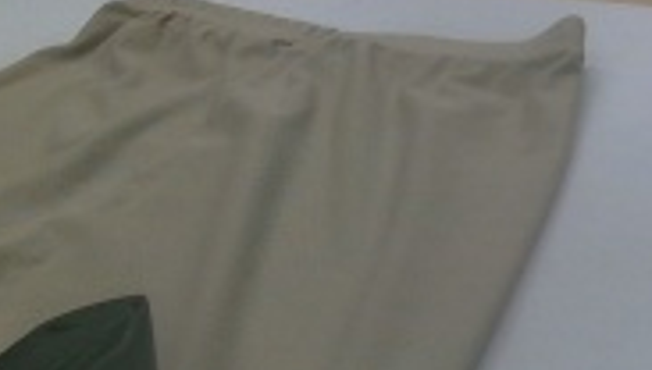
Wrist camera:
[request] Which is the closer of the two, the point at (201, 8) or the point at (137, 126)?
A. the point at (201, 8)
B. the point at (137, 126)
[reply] B. the point at (137, 126)
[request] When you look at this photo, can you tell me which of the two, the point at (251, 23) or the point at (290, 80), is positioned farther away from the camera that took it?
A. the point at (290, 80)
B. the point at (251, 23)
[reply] B. the point at (251, 23)
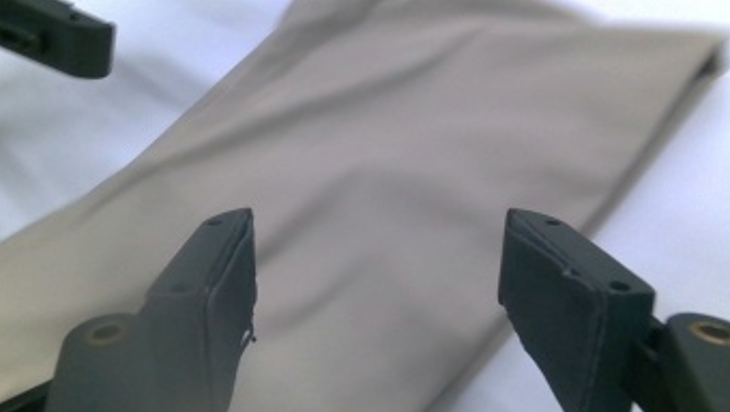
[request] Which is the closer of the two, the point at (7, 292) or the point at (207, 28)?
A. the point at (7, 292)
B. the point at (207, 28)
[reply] A. the point at (7, 292)
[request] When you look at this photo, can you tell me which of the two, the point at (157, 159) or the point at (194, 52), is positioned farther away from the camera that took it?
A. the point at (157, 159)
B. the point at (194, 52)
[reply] B. the point at (194, 52)
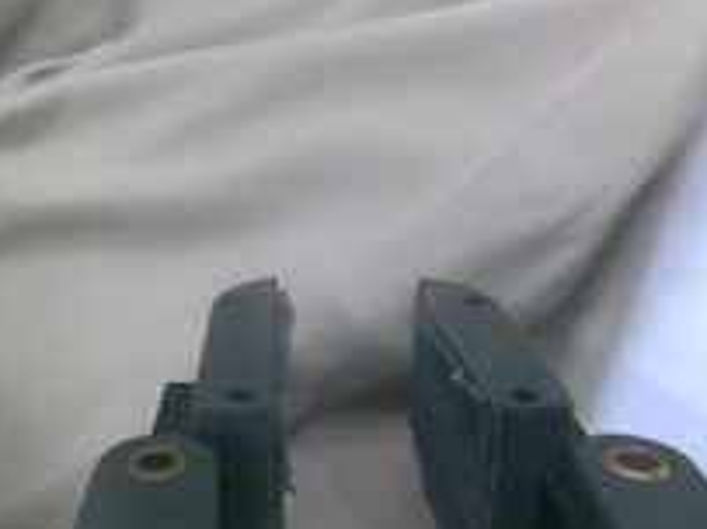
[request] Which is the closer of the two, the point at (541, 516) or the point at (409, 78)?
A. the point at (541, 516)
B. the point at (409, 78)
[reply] A. the point at (541, 516)
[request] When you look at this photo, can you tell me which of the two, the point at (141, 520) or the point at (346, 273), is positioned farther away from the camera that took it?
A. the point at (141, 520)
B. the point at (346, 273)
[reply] B. the point at (346, 273)
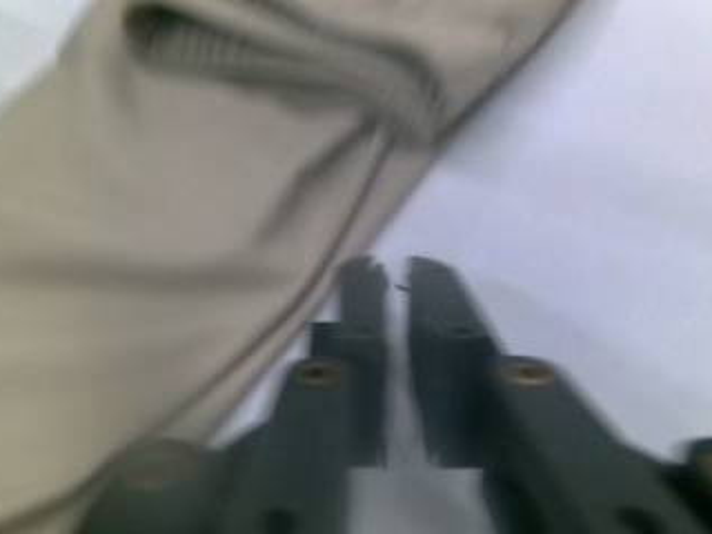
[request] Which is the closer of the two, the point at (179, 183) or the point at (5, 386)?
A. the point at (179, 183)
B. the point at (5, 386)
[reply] B. the point at (5, 386)
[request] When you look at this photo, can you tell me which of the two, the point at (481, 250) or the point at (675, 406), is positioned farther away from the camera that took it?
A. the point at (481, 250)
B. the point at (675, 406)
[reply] A. the point at (481, 250)
